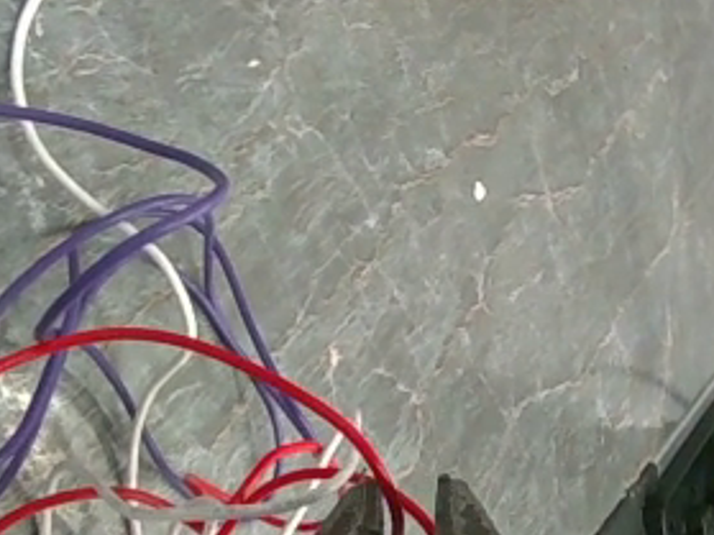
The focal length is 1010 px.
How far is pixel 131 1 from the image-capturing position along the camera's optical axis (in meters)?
0.21

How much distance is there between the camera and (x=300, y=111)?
9.92 inches

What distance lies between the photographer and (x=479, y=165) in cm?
33.0

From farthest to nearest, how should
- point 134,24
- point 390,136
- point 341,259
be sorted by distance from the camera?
point 390,136
point 341,259
point 134,24

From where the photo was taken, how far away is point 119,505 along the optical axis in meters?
0.19

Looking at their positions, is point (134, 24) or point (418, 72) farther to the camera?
point (418, 72)

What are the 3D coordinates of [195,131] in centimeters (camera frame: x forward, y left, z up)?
(22.0, 3.4, 2.8)

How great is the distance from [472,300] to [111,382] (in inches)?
5.97

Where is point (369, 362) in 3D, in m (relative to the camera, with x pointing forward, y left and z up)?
(0.269, -0.004, -0.026)

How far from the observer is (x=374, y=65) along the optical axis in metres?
0.28

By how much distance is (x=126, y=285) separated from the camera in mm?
200

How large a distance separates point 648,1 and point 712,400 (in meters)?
0.22

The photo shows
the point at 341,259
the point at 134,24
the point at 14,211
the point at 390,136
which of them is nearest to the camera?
the point at 14,211

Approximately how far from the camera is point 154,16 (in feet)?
0.70

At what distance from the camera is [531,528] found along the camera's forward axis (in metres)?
0.34

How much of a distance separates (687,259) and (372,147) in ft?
0.99

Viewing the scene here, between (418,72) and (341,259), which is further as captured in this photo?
(418,72)

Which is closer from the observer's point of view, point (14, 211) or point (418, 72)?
point (14, 211)

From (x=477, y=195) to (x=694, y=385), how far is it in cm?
26.4

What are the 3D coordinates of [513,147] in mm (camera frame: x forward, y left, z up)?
(352, -55, 41)

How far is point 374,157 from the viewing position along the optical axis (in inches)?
10.93

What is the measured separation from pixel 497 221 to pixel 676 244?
21.1 centimetres

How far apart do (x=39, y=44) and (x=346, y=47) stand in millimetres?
100
